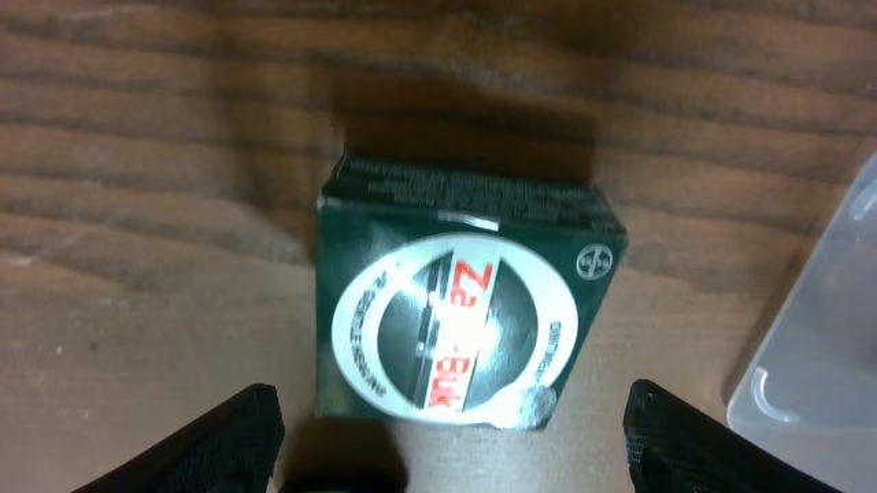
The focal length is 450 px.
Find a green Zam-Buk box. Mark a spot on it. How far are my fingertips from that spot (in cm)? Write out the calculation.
Where the fingertips would meet: pixel (437, 404), depth ≈ 9.5 cm
Green Zam-Buk box: pixel (467, 259), depth ≈ 9.0 cm
Forward = object depth - fingertip depth = 9.0 - 9.5 = -0.5 cm
Right of the fingertips ≈ 0.6 cm
Down from the fingertips ≈ -3.1 cm
Distance = √(forward² + right² + down²) = √((-0.5)² + 0.6² + (-3.1)²) = 3.2 cm
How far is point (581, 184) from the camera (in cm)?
11.2
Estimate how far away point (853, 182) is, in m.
0.11
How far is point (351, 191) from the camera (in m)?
0.09
